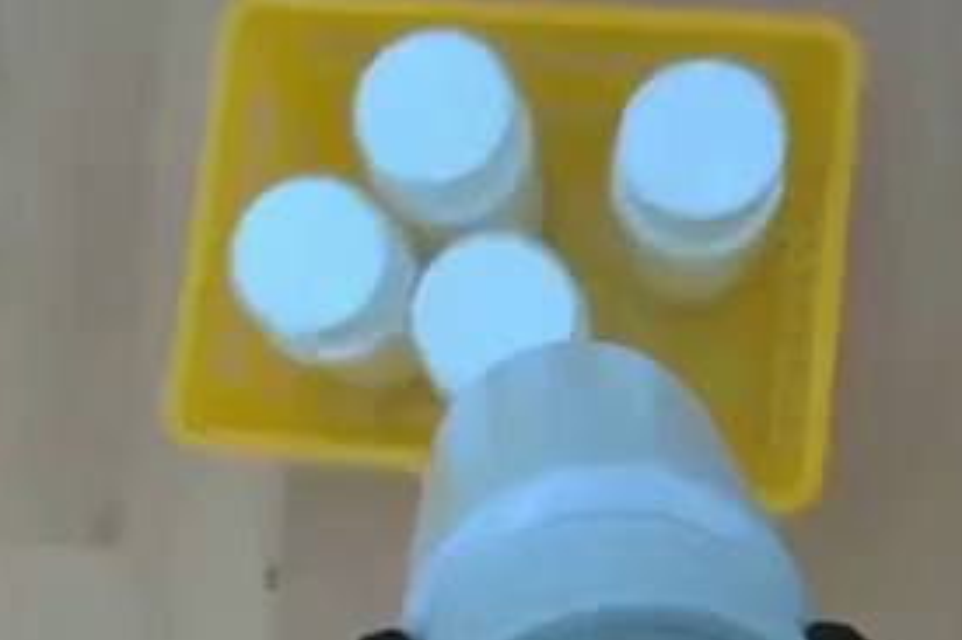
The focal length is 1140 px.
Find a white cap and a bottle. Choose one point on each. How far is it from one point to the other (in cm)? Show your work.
White cap: at (498, 302), depth ≈ 24.8 cm
Bottle: at (701, 148), depth ≈ 24.5 cm
Gap across the image ≈ 5.5 cm
Depth gap = 24.8 - 24.5 = 0.3 cm
Straight-line distance = sqrt(gap across the image^2 + depth gap^2) = sqrt(5.5^2 + 0.3^2) = 5.5 cm
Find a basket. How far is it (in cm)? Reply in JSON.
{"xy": [746, 347], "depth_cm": 31.1}
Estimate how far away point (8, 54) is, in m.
0.350
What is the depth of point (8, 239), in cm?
34.4
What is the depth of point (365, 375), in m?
0.281
